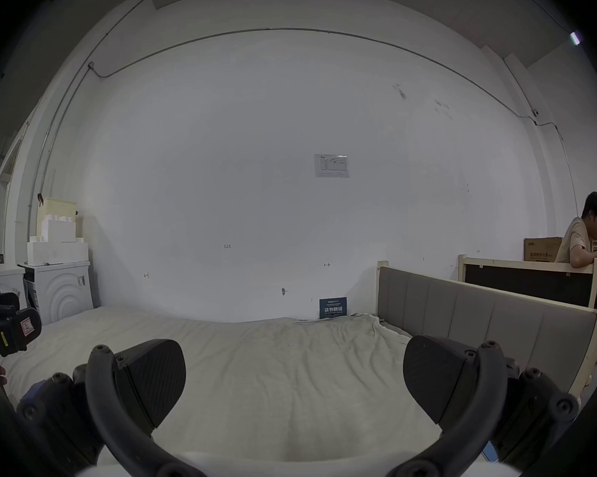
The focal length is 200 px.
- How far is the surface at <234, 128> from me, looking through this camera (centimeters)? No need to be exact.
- 119 centimeters
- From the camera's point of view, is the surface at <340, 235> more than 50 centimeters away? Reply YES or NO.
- YES
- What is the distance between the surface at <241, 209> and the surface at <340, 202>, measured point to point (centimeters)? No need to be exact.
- 63 centimeters
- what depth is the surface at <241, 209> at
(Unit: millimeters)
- 1187 millimeters
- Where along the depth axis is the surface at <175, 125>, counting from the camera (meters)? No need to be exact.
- 1.16 meters
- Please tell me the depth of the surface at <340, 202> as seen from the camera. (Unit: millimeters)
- 1236 millimeters
